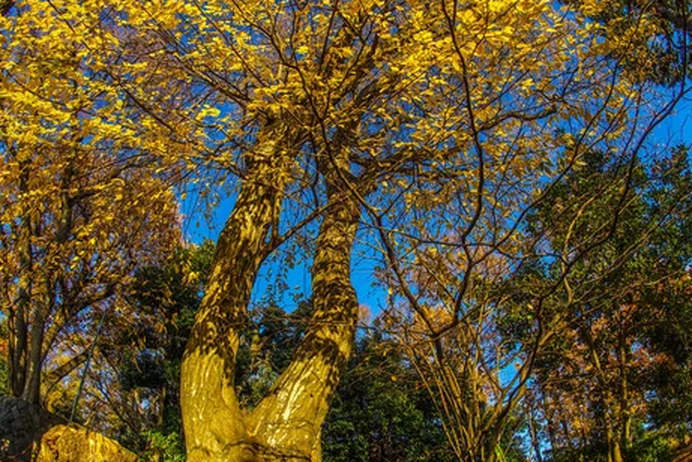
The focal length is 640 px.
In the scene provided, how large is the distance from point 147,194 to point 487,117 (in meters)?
3.18

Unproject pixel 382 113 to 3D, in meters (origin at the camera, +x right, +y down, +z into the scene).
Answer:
(0.28, -0.92, 5.01)

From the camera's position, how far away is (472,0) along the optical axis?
367cm

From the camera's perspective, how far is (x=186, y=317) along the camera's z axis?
1351 cm

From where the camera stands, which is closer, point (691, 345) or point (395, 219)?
point (395, 219)

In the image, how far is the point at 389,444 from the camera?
1057cm

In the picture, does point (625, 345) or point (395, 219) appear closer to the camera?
point (395, 219)

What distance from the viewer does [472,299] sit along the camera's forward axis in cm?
495

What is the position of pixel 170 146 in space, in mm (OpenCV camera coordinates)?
(-1202, -581, 4412)

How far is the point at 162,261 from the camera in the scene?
12528mm

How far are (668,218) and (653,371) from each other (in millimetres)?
8655

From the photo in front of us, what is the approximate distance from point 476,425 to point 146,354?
11.9m

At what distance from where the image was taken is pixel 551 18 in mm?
5058

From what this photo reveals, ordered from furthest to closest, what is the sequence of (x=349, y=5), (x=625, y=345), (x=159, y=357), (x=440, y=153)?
(x=159, y=357)
(x=625, y=345)
(x=440, y=153)
(x=349, y=5)

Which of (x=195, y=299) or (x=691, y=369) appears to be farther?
(x=195, y=299)

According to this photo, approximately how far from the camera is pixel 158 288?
13.5 metres

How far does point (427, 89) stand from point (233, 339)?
2515 mm

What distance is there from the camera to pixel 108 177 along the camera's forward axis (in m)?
6.38

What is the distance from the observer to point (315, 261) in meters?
6.15

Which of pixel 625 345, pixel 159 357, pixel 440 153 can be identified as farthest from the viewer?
pixel 159 357

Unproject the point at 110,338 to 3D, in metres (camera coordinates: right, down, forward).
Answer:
(-4.66, 2.12, 12.84)

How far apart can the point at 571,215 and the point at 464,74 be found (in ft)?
7.46

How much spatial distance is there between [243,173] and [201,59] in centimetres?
91
